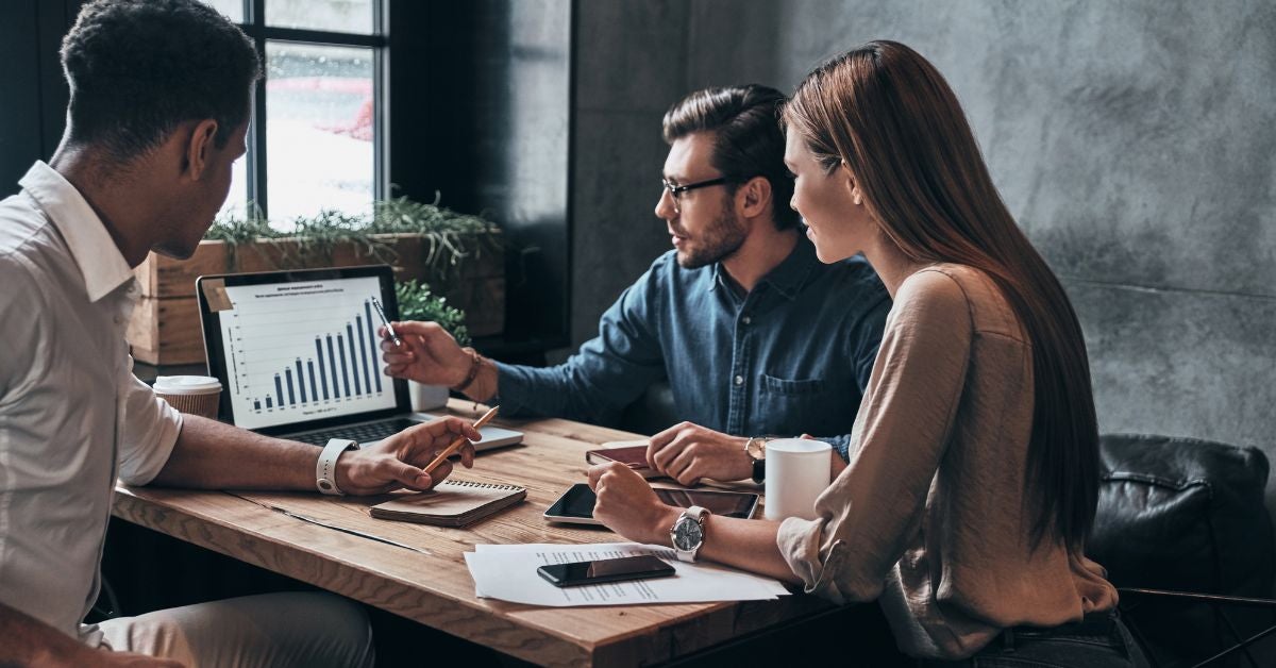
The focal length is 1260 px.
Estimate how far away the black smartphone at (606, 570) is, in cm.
161.9
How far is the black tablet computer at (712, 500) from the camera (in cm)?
195.5
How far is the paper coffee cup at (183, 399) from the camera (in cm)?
222.7
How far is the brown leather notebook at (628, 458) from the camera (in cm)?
224.8
